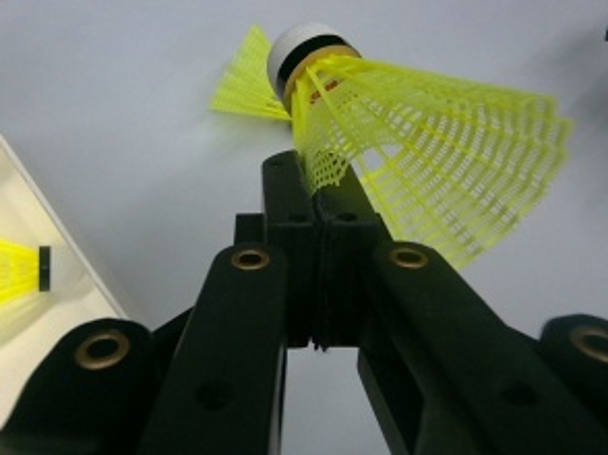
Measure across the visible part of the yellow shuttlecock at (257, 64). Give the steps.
True size ≈ 5.4 cm
Opposite edges: (249, 115), (262, 33)
Size in the image = √((262 − 249)² + (115 − 33)²) = 83 px
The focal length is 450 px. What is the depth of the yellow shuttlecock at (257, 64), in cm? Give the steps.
Distance = focal length × true size ÷ size in the image = 450 × 5.4 ÷ 83 = 29.3 cm
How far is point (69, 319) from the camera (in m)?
0.266
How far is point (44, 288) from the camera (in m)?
0.253
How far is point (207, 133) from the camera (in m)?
0.324
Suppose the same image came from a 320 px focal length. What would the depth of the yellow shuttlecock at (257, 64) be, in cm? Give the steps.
Distance = focal length × true size ÷ size in the image = 320 × 5.4 ÷ 83 = 20.8 cm
